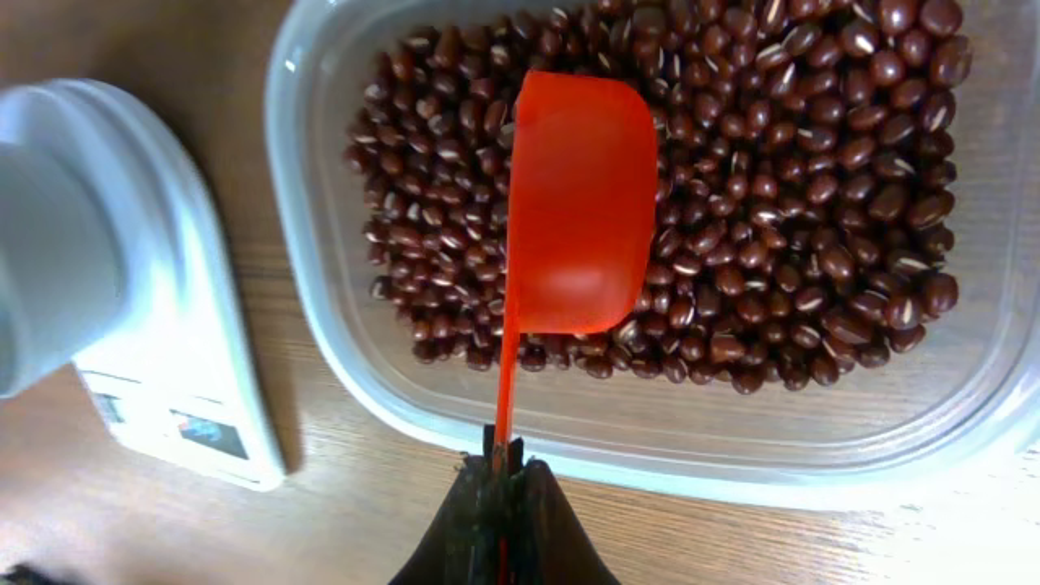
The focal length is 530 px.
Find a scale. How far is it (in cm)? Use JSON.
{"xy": [164, 363], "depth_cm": 28.5}
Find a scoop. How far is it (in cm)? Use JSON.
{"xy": [582, 184], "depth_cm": 9.9}
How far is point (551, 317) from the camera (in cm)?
10.5
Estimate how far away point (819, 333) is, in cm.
11.7
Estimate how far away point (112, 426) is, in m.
0.354
